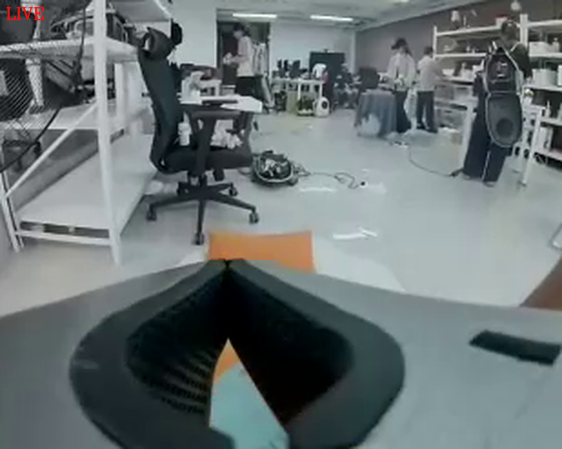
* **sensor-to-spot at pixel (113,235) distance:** 1.18 metres
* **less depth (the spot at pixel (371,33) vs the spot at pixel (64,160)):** The spot at pixel (64,160)
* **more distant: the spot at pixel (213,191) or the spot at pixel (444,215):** The spot at pixel (444,215)
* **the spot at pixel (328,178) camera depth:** 2.55 metres
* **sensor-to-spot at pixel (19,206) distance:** 1.13 metres
